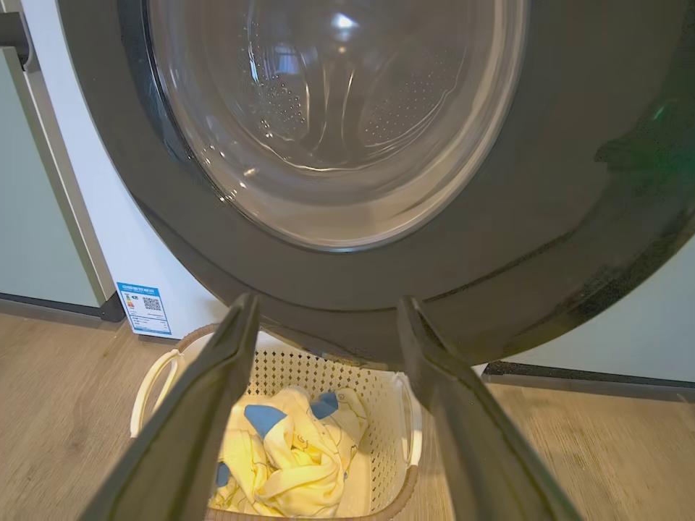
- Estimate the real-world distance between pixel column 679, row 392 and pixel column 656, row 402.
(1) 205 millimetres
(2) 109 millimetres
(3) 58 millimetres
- (3)
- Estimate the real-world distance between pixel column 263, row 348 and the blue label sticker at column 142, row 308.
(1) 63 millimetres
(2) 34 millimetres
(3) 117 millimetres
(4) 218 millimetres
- (4)
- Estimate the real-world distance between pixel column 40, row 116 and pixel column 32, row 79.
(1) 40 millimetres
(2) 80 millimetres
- (1)
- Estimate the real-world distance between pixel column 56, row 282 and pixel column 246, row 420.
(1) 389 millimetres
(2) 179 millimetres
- (1)
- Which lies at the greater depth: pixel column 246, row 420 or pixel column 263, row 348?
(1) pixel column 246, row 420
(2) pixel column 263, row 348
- (2)
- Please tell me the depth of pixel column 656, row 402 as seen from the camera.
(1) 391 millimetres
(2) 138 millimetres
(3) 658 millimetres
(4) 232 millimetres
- (3)
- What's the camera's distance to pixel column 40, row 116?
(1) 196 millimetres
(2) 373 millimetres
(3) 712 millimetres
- (2)
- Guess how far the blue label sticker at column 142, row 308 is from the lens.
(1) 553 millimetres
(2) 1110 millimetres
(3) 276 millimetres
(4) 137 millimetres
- (1)
